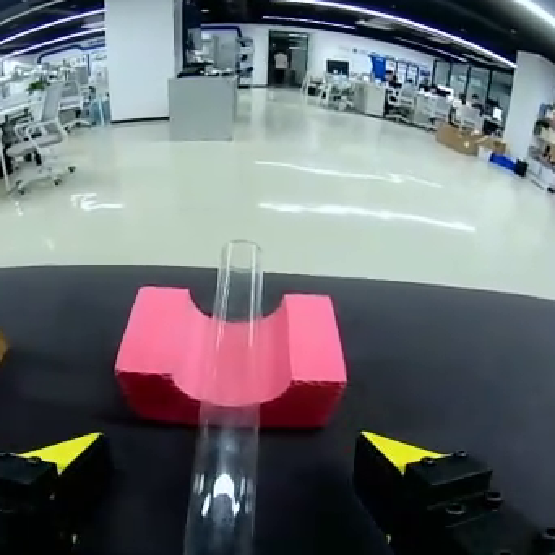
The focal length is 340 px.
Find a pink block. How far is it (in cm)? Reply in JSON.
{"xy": [297, 387], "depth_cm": 11.4}
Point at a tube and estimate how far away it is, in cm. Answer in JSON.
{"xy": [221, 507], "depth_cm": 9.8}
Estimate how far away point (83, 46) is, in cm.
377.1
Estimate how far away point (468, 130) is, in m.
4.094
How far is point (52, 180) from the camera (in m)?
2.477
